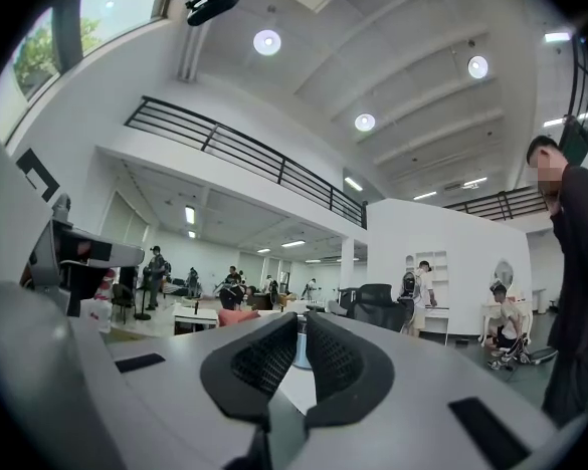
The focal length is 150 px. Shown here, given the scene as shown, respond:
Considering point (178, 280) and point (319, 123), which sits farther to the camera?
point (178, 280)

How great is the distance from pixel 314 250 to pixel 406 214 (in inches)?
173.75

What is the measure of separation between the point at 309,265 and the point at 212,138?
24.659 ft

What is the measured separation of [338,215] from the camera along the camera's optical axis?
13.791 feet

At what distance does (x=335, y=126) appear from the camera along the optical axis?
5091 millimetres

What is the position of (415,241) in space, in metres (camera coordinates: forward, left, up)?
(3.543, -3.377, -0.171)

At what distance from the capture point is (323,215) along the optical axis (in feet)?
12.753

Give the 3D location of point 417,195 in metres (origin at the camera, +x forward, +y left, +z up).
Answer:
(7.400, -7.339, 2.408)

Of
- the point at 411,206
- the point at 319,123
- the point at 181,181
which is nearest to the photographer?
the point at 181,181

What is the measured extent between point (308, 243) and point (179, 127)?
5687mm

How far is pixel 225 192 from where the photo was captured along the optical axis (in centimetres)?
281.0

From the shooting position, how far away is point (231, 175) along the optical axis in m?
2.697

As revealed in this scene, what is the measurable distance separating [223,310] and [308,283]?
6.308 meters

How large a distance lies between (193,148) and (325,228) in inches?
136.06

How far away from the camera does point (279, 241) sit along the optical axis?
6.466 meters

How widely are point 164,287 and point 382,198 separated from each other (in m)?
11.853

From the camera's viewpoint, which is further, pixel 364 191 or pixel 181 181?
pixel 364 191

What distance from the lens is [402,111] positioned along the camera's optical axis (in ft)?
12.933

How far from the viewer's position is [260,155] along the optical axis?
3389 mm

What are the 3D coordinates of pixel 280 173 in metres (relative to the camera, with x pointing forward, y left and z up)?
(3.472, 0.315, 1.468)

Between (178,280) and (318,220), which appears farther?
(178,280)

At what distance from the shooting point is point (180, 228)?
6066mm

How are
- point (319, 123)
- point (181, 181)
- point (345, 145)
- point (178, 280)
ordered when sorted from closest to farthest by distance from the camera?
1. point (181, 181)
2. point (319, 123)
3. point (345, 145)
4. point (178, 280)
